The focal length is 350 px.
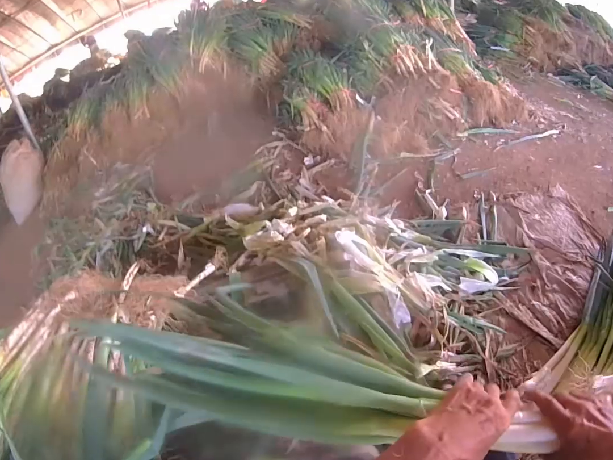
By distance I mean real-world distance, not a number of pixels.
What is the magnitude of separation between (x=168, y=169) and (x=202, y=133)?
37.5 cm

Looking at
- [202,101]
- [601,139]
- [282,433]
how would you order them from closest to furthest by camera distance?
1. [282,433]
2. [601,139]
3. [202,101]

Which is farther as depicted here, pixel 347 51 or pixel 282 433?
pixel 347 51

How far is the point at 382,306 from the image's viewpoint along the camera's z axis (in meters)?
0.73

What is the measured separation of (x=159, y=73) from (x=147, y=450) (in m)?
2.31

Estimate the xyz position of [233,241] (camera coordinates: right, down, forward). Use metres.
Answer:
(-0.260, 0.038, 1.237)

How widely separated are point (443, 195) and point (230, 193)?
898 millimetres

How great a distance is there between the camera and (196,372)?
401mm

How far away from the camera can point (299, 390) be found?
0.38 m

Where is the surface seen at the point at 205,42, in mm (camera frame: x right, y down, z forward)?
(-679, -1289, 2064)

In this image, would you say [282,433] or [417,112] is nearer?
[282,433]

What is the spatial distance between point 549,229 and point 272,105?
1.68m

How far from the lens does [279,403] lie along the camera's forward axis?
0.38 meters

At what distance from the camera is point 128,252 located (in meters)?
1.34

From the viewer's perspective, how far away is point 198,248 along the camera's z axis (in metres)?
1.32

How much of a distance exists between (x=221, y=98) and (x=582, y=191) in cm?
206.0

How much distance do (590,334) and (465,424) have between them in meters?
0.71

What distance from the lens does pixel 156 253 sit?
1311 millimetres

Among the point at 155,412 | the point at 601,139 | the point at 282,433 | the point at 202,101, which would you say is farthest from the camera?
the point at 202,101

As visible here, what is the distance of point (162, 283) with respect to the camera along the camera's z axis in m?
0.78

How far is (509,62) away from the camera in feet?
7.43

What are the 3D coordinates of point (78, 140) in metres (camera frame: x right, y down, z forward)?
(-1.576, -0.687, 2.014)
